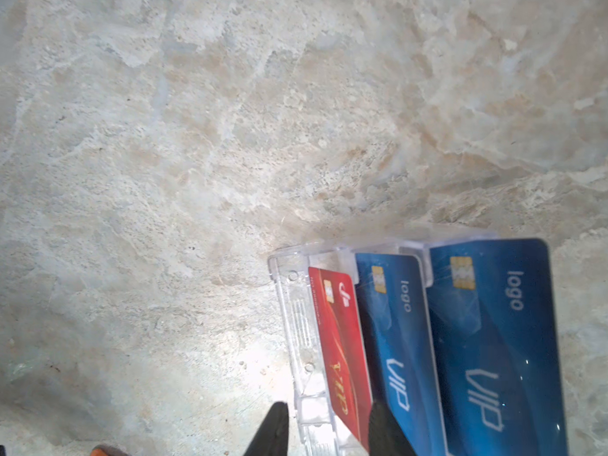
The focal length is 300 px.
If the red card at x=339, y=331 and the blue card at x=490, y=296 are sorted by x with reverse=False, which ends up last, the blue card at x=490, y=296 or the red card at x=339, y=331?
the blue card
If the blue card at x=490, y=296 gets towed away from the middle of the image, which side goes last, left or right?
left
